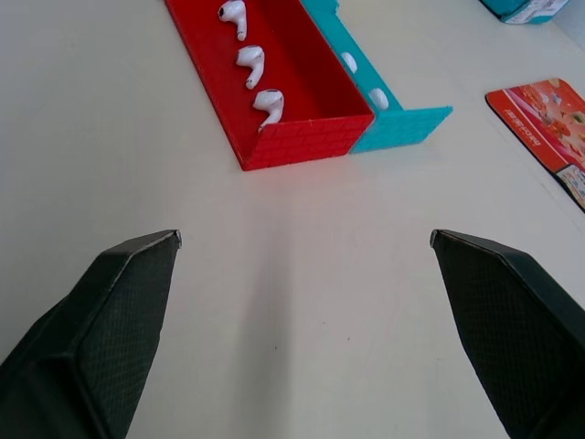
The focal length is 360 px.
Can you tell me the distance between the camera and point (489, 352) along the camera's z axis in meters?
0.07

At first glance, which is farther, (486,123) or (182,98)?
(486,123)

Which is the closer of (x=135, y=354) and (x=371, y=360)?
(x=135, y=354)

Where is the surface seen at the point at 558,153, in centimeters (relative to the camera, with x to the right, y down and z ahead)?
(27.7, -6.6, 36.6)

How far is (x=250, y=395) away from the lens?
14.0 centimetres

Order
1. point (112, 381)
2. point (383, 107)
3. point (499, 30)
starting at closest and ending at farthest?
point (112, 381) → point (383, 107) → point (499, 30)

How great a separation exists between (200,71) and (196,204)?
9.6cm

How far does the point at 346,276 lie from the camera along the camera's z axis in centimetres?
18.6

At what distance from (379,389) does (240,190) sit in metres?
0.12

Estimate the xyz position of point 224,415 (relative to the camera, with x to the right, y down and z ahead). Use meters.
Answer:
(-0.024, 0.074, 0.132)

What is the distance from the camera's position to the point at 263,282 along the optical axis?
0.548ft

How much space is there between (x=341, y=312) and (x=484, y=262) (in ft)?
0.34

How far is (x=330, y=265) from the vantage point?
186 mm

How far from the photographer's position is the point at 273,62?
0.25m

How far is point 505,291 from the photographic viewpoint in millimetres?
70

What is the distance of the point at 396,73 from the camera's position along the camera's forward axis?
31.7 centimetres

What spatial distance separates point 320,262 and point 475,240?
0.10 meters

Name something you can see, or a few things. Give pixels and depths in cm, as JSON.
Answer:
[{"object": "earbuds", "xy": [249, 63], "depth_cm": 23.6}]
